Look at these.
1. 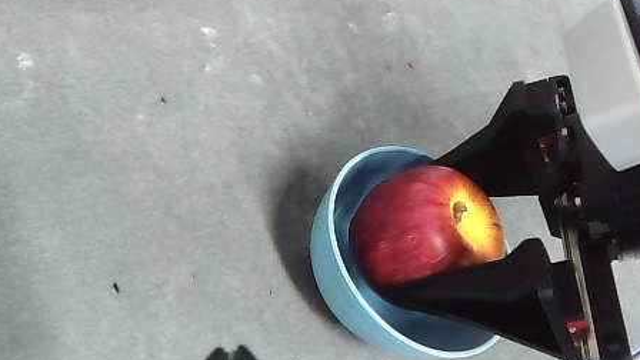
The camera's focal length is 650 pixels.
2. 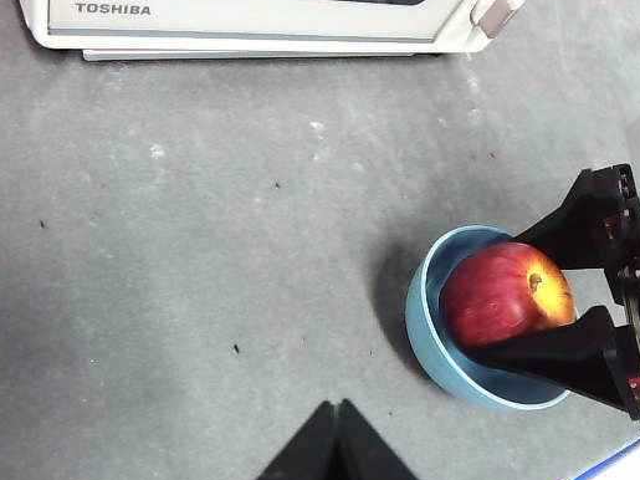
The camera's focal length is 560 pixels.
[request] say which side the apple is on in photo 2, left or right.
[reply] Right
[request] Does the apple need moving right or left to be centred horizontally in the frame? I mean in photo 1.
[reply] Left
